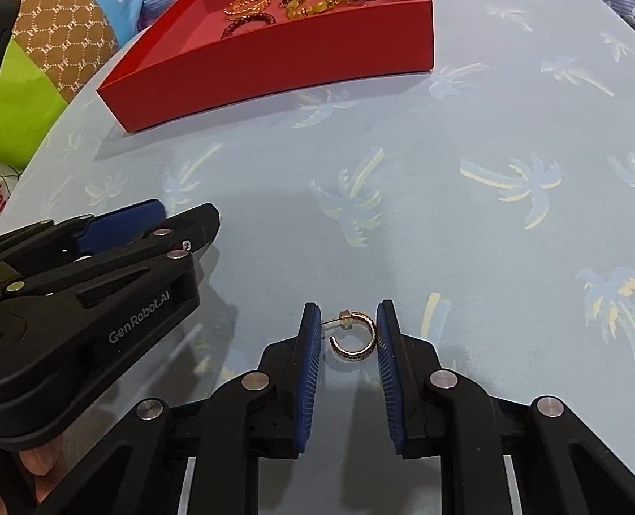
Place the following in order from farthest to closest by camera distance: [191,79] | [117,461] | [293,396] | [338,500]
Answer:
[191,79]
[338,500]
[293,396]
[117,461]

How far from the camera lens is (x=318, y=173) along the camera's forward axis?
0.173 m

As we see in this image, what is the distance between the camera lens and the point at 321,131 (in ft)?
0.612

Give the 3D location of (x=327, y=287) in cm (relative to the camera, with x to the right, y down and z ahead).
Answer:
(0.4, 1.2, 14.3)

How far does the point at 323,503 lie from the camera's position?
0.104 meters

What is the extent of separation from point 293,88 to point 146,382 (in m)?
0.193

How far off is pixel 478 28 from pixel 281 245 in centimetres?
22.4

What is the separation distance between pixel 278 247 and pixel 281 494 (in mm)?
106

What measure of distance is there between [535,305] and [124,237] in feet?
0.606

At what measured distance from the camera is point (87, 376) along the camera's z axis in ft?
0.229

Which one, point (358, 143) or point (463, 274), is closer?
point (463, 274)

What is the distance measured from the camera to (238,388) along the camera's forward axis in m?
0.078

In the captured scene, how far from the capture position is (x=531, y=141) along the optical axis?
0.149 meters

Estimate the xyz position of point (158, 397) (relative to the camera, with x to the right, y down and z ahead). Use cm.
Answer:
(-7.2, 6.4, 13.8)

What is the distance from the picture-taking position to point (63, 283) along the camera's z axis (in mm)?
78

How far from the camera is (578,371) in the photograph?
99 millimetres

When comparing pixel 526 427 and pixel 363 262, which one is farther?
pixel 363 262

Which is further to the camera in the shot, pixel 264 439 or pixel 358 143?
pixel 358 143

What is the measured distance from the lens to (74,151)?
0.268 m

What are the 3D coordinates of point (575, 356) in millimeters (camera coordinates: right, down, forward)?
(95, 40, 101)

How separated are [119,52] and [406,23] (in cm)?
45.9

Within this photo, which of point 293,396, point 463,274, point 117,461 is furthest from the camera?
point 463,274

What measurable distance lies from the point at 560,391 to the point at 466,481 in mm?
80
